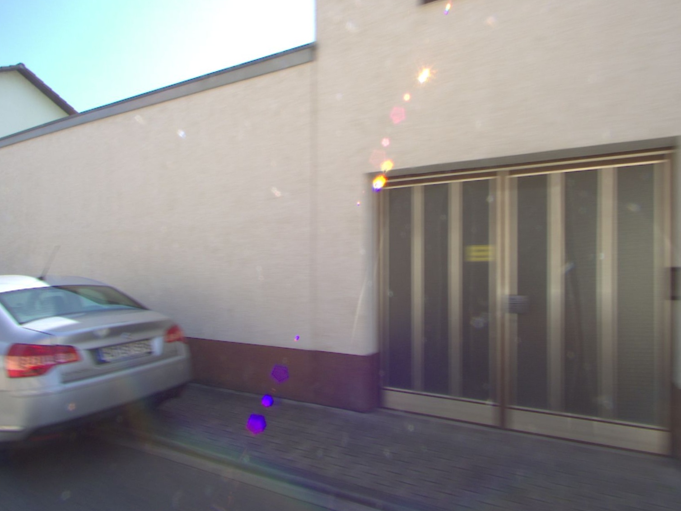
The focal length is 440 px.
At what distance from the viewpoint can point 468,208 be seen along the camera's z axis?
4.45 meters

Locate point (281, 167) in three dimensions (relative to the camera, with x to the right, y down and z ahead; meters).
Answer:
(-0.70, -1.00, 5.25)

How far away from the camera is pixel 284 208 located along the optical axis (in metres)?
5.22

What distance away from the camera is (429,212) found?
4640 millimetres

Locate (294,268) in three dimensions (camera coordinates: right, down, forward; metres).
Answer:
(-0.53, 0.15, 5.11)

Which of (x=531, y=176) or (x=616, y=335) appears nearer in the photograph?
(x=616, y=335)

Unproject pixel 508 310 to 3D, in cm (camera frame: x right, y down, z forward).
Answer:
(156, 49, 418)

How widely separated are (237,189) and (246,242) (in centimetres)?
66

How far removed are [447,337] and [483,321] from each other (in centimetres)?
38

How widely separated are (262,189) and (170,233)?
1.70m

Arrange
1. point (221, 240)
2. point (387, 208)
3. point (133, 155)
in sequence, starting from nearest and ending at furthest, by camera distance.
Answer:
point (387, 208) < point (221, 240) < point (133, 155)

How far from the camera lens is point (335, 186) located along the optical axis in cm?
491

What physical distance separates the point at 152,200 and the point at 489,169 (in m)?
4.59

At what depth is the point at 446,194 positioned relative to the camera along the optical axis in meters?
4.54

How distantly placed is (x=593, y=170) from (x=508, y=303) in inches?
54.4

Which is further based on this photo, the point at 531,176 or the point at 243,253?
the point at 243,253

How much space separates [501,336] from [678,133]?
206cm

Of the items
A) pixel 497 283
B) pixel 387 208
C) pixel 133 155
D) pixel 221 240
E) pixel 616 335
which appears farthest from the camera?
pixel 133 155

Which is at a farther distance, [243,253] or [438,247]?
[243,253]

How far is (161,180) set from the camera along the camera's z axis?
624cm

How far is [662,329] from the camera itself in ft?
12.1

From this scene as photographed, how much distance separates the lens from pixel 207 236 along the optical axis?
5794 mm

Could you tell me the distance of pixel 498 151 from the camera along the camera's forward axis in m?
4.11
